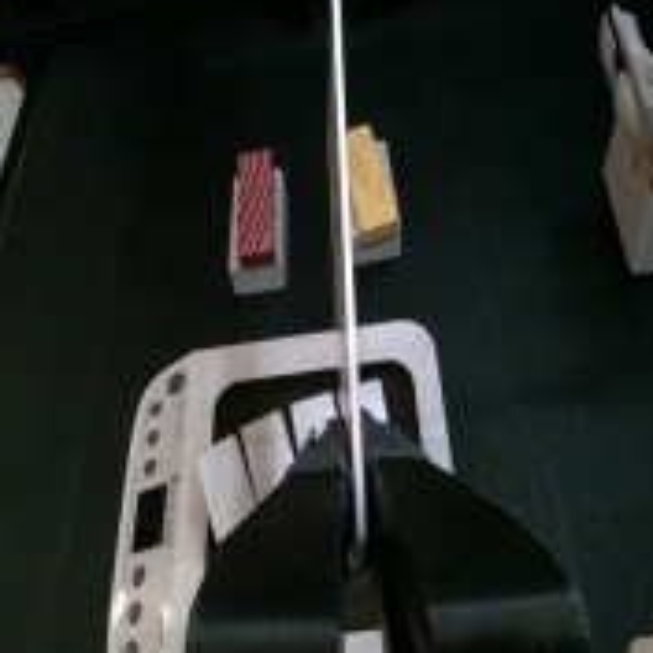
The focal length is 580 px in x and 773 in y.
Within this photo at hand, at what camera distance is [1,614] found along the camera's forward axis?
0.343 m

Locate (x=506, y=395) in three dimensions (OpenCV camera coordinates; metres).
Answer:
(0.116, 0.033, 0.375)

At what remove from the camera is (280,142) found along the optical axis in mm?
537

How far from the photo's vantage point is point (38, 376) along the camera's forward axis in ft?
1.424

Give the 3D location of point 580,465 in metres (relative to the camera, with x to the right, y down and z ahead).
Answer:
(0.152, 0.062, 0.344)

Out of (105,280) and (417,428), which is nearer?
(417,428)

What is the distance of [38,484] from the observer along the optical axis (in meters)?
0.386

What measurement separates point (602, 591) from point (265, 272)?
27.0cm

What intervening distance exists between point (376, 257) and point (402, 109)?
0.481ft

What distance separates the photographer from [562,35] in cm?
56.4

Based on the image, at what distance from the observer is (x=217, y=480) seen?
0.285 m

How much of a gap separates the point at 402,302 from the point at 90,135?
355 millimetres

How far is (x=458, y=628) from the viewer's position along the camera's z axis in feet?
0.236

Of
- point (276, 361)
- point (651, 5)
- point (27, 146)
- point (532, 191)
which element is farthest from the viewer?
point (27, 146)

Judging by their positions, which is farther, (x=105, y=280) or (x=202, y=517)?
(x=105, y=280)

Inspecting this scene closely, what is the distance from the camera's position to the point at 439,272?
0.434 metres

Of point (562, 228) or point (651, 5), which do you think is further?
point (562, 228)

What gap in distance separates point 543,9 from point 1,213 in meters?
0.542

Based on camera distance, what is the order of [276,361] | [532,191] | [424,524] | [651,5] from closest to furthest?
[424,524] → [651,5] → [276,361] → [532,191]

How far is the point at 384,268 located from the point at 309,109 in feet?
0.576

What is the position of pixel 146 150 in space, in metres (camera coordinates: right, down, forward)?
(-0.171, -0.125, 0.559)

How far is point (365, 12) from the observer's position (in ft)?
2.068

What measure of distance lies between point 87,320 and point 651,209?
405 mm
